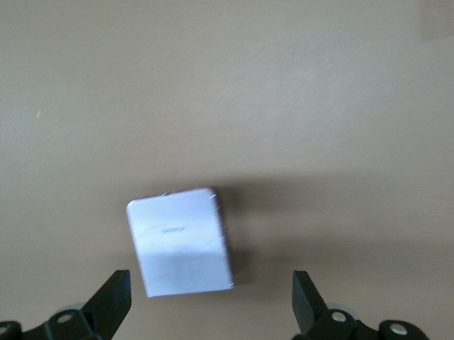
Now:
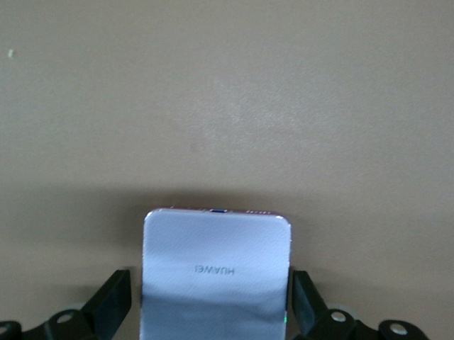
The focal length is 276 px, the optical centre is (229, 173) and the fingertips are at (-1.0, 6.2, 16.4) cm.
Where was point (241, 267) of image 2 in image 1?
[188, 225]
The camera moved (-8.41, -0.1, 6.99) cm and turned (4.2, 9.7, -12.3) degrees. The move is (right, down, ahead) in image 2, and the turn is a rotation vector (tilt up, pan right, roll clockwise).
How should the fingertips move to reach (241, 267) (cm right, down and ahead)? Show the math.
Match in image 1: (188, 225)
Lens distortion: small
Corrected for the turn = (188, 225) rotated by (-4.2, -9.7, 12.3) degrees = (125, 233)
Parallax in x = 125 - 241 = -116 px
Pixels from centre = 125 - 229 = -104 px
Depth = (focal length * move right - pixels from centre * move ahead) / parallax = (276 * (-8.41) - (-104) * 6.99) / (-116) = (-2321.16 - (-726.96)) / (-116) = -1594.2 / (-116) = 13.7 cm
Right of the camera = (x - centre x) * depth / focal length = (241 - 229) * 13.7 / 276 = 0.6 cm
Down from the camera = (y - centre y) * depth / focal length = (267 - 173) * 13.7 / 276 = 4.7 cm
From the fingertips = (right, down, depth) - fingertips = (0.6, 4.7, 13.7) - (-1.0, 6.2, 16.4) = (1.6, -1.5, -2.7) cm
Would closing now pinch that exact spot? maybe
